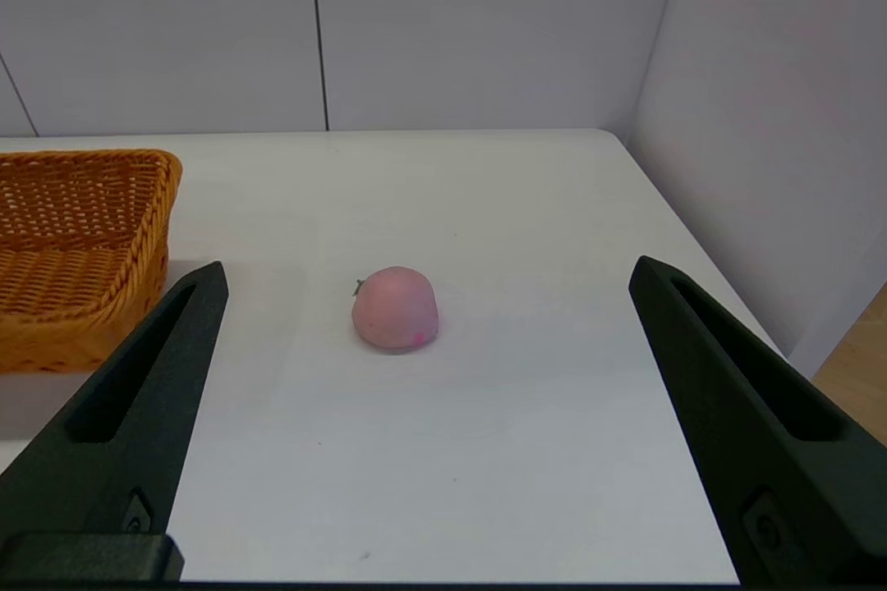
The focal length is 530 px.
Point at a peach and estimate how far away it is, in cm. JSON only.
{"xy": [394, 307], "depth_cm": 33.9}
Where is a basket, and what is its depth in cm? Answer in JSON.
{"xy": [9, 247], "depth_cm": 45.1}
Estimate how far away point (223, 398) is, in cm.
33.5
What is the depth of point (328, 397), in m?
0.333
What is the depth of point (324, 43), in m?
0.615
